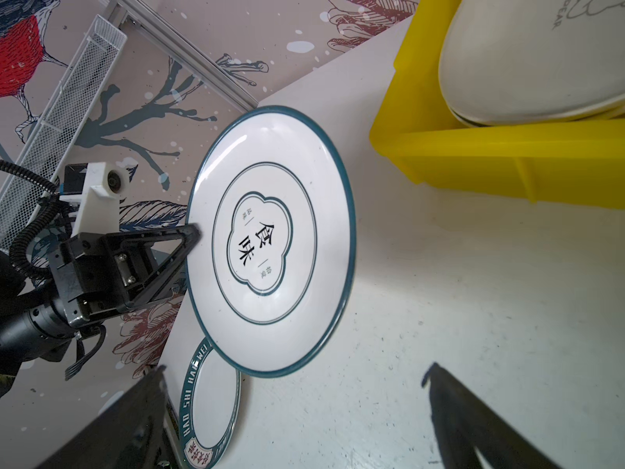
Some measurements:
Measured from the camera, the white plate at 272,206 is 190 millimeters away.
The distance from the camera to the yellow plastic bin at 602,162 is 136 millimeters.
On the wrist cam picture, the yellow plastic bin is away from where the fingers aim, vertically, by 56 millimeters up.
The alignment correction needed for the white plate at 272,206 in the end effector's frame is 16 millimeters left and 16 millimeters up.
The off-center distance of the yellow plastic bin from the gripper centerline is 159 millimeters right.
